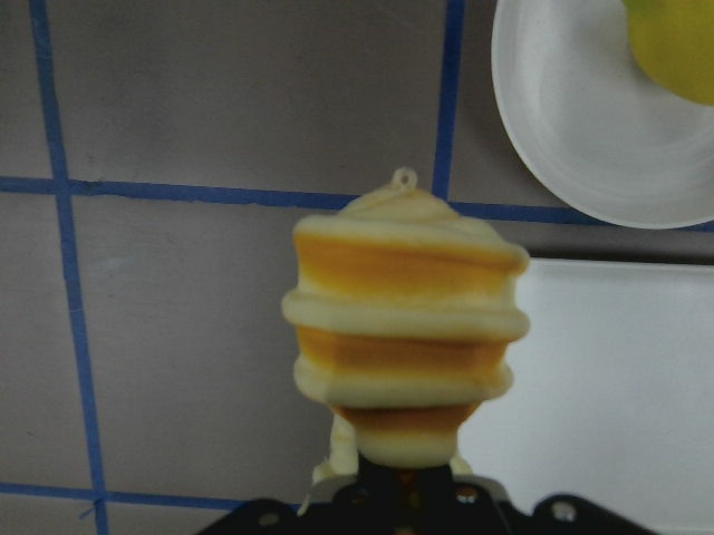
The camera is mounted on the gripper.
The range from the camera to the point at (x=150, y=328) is 357 mm.
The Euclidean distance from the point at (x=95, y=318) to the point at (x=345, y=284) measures 296 mm.
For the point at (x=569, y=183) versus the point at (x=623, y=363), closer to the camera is the point at (x=569, y=183).
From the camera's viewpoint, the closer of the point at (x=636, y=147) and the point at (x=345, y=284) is the point at (x=345, y=284).
